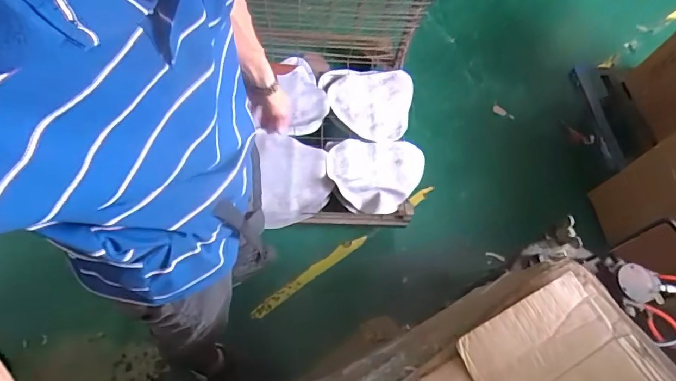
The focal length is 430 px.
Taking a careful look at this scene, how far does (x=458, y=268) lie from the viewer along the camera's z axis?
151.8 cm

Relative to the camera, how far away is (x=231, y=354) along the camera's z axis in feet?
4.352

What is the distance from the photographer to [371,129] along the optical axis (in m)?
1.569

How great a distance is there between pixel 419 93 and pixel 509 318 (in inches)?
56.10

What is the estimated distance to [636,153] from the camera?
1.552m

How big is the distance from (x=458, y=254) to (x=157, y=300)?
123.3cm

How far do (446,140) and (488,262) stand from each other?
0.581m

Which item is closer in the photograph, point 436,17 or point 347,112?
point 347,112

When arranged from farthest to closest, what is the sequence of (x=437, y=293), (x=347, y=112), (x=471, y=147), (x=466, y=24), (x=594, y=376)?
1. (x=466, y=24)
2. (x=471, y=147)
3. (x=347, y=112)
4. (x=437, y=293)
5. (x=594, y=376)

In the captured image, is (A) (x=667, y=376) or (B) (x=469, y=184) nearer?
(A) (x=667, y=376)

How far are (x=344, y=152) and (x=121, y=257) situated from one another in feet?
3.750

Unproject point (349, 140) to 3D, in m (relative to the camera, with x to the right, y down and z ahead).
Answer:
(0.042, -0.182, 1.545)

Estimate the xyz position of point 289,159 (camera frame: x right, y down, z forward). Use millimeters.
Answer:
(-168, -107, 1486)

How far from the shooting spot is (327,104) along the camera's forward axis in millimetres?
1619

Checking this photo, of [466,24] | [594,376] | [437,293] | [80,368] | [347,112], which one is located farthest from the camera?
[466,24]

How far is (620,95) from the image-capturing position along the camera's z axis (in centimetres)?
171.1

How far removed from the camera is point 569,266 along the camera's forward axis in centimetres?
76.3

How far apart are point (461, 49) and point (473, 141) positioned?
20.28 inches

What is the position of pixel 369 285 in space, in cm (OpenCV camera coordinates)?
(11.2, 33.9, 152.3)

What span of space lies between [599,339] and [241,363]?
39.74 inches

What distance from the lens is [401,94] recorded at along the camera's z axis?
1667 millimetres

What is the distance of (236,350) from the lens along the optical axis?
134.1 centimetres

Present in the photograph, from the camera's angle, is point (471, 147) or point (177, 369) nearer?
point (177, 369)
